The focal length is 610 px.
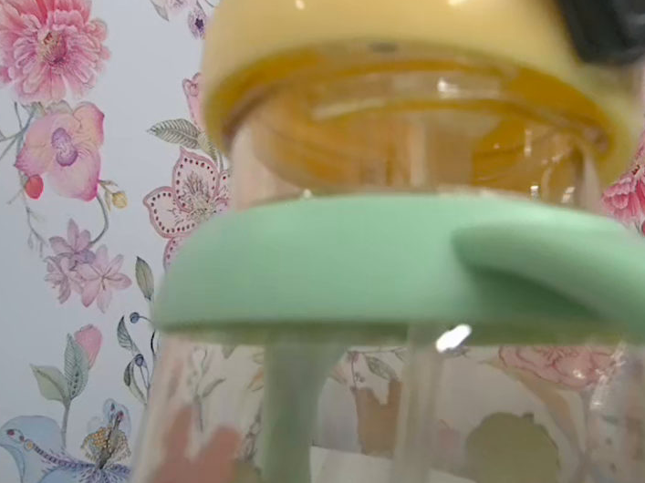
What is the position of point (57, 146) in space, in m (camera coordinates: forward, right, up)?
(0.666, -0.261, 0.092)

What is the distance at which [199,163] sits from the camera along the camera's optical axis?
812 mm

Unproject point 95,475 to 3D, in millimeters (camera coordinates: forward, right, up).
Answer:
(713, -237, -235)

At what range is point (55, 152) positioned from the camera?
664 mm

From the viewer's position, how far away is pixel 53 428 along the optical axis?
0.672 meters

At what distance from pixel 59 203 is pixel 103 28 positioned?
7.27 inches

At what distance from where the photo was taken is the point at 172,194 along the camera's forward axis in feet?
2.553

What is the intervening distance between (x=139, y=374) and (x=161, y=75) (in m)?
0.328

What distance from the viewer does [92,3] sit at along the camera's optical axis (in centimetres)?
69.2

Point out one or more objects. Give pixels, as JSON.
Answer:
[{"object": "mint-green collar", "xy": [307, 278]}]

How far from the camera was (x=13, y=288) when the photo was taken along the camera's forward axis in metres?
0.638

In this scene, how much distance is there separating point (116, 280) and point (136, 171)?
11.6 centimetres

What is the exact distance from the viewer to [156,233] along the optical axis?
0.763 metres

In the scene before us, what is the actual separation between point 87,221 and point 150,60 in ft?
0.631

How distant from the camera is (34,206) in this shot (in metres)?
0.650
